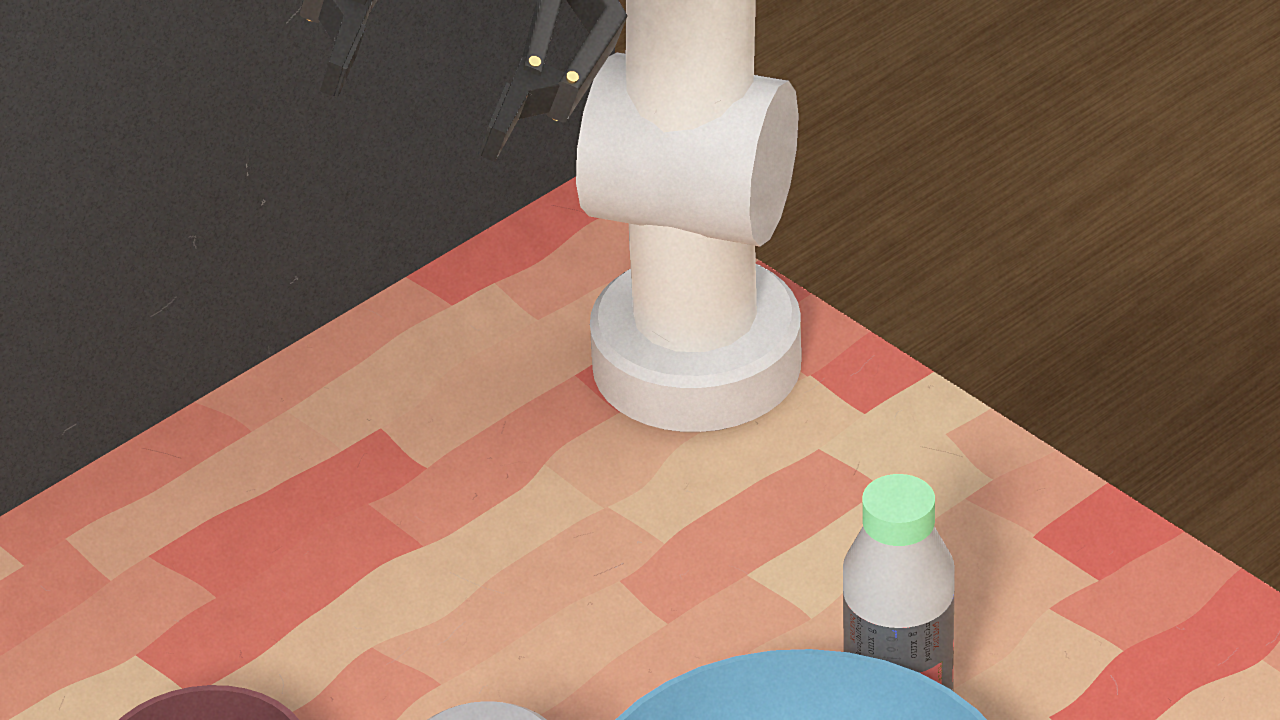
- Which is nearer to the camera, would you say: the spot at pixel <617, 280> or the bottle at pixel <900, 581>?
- the bottle at pixel <900, 581>
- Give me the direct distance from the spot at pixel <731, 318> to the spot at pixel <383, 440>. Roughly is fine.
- approx. 17 centimeters
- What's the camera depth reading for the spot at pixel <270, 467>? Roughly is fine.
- approx. 194 centimeters
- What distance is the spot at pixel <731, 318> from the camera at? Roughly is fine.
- approx. 193 centimeters
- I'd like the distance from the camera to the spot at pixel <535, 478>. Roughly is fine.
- approx. 192 centimeters
